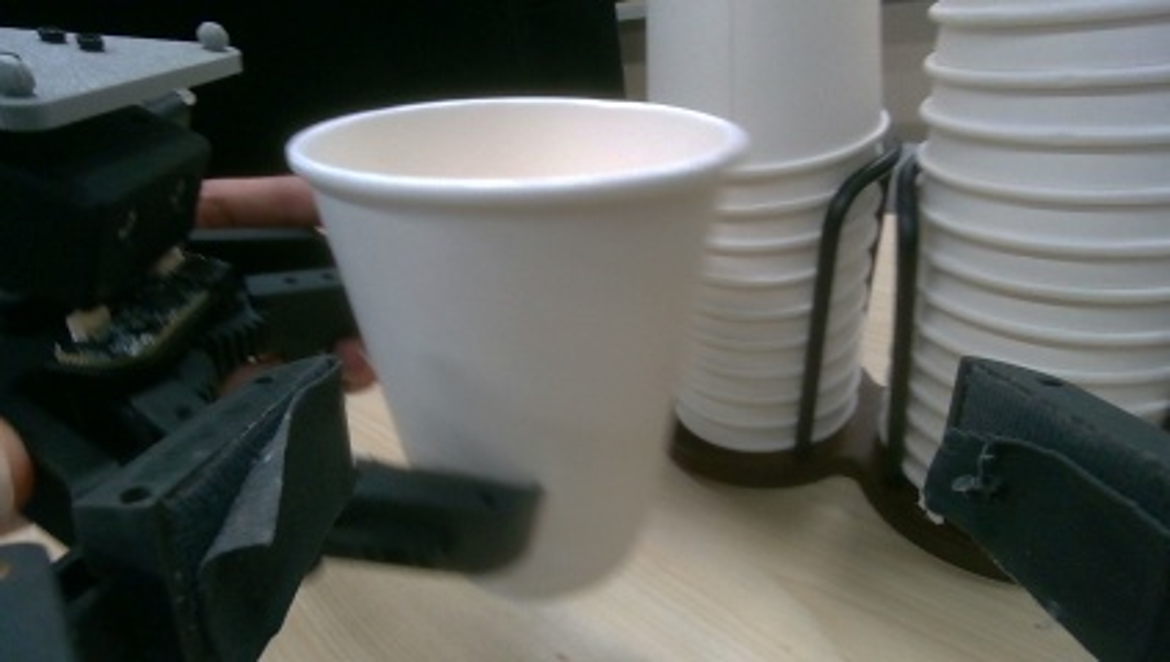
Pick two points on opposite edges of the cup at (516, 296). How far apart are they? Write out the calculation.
True span ≈ 12.4 cm
Opposite edges: (516, 100), (516, 594)
Span in the image = 594 - 100 = 494 px
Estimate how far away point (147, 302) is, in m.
0.141
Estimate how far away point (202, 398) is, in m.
0.131
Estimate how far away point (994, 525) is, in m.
0.079
